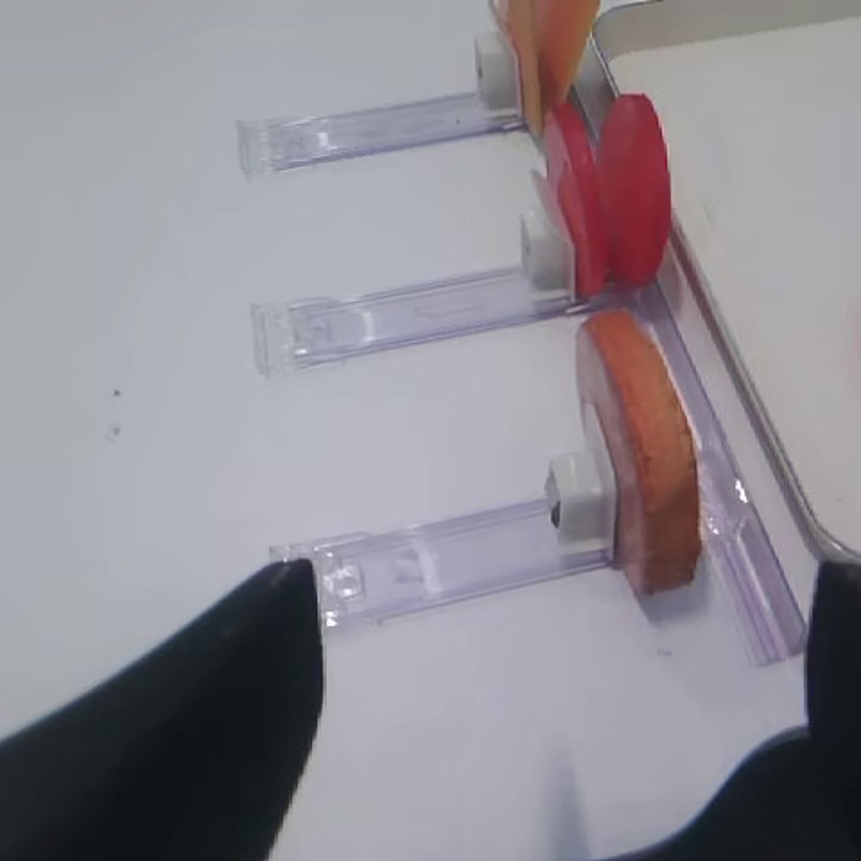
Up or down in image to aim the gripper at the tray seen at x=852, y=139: up
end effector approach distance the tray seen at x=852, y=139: 388 mm
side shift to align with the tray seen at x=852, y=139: 162 mm right
